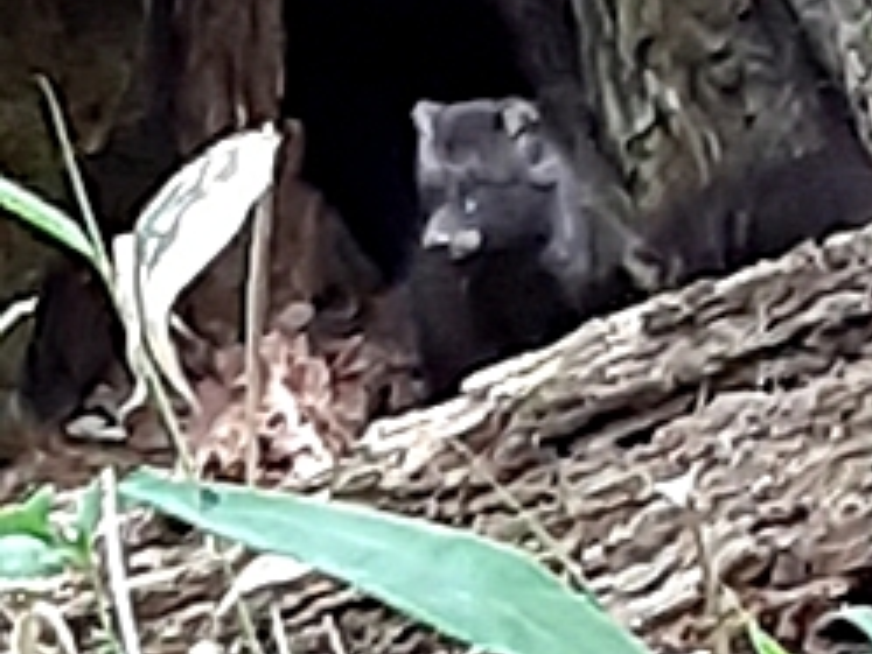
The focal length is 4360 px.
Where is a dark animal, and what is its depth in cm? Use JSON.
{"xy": [499, 239], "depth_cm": 219.6}
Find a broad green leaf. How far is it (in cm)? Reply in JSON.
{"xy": [436, 585], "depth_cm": 114.1}
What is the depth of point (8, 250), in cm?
204.1
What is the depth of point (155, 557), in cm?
176.6
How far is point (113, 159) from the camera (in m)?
2.082
